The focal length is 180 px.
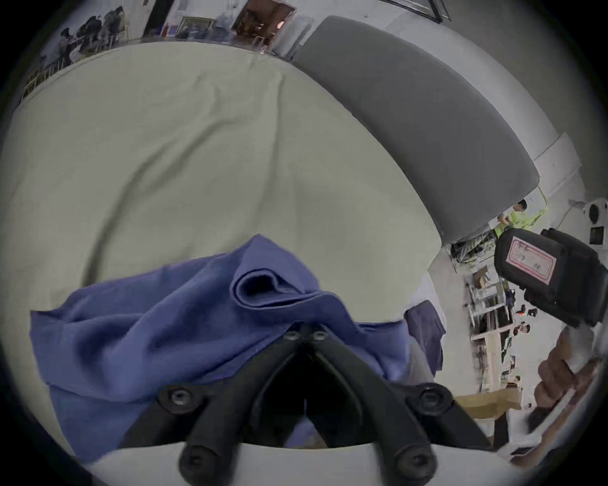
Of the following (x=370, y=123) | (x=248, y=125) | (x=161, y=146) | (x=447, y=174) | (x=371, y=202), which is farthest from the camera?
(x=370, y=123)

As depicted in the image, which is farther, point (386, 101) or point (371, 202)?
point (386, 101)

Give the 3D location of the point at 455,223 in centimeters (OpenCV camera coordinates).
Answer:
(53.9, -7.1, 49.4)

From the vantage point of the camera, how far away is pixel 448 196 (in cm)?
49.2

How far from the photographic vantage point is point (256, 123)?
26.6 centimetres

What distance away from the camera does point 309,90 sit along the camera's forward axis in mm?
566

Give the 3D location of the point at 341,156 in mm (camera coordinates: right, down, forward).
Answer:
(82, -193, 366)

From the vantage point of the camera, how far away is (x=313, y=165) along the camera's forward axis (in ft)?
0.952

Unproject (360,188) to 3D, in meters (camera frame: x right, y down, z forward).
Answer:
(0.113, -0.110, 0.341)

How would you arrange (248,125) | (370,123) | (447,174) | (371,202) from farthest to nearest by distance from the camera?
(370,123) → (447,174) → (371,202) → (248,125)

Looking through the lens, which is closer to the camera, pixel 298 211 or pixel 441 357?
pixel 298 211

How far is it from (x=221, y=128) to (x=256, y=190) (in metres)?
0.129

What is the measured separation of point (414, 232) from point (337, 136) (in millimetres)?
322

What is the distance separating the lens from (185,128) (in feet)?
0.596

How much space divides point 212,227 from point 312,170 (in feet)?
0.615

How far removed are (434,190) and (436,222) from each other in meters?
0.118

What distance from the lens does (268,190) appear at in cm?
21.4

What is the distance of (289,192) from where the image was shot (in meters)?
0.232

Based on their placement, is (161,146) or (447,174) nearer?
(161,146)

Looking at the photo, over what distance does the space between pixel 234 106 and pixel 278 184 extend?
0.209m

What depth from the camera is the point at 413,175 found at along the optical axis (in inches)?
22.53

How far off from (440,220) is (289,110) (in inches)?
24.06

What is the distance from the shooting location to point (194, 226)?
0.150 metres
